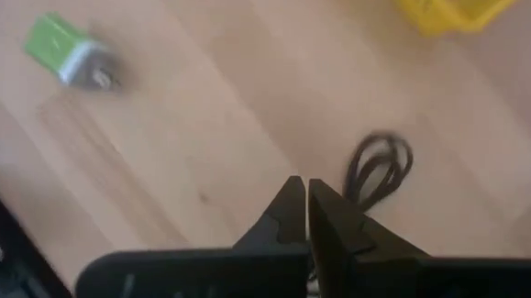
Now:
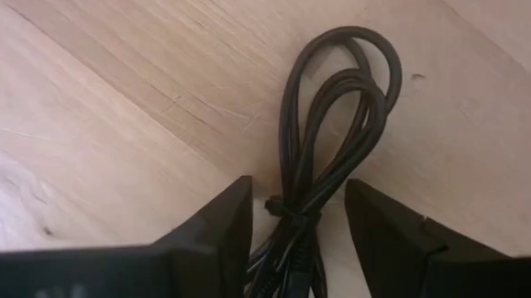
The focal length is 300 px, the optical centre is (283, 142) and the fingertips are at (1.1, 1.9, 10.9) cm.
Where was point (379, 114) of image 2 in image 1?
[398, 176]
